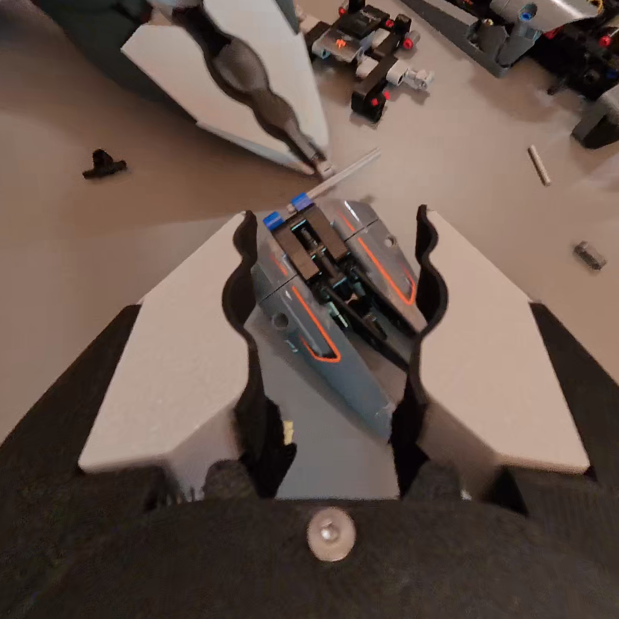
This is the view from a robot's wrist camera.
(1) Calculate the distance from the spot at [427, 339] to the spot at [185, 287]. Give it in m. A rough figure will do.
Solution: Roughly 0.06 meters.
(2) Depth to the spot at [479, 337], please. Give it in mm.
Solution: Roughly 82 millimeters.
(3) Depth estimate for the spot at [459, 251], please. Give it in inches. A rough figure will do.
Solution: Roughly 4 inches.
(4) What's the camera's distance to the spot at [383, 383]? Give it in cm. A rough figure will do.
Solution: Roughly 20 centimeters.
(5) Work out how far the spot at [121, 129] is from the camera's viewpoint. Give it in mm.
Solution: Roughly 243 millimeters.
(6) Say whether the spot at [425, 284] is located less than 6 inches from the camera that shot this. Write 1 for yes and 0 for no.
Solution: 1
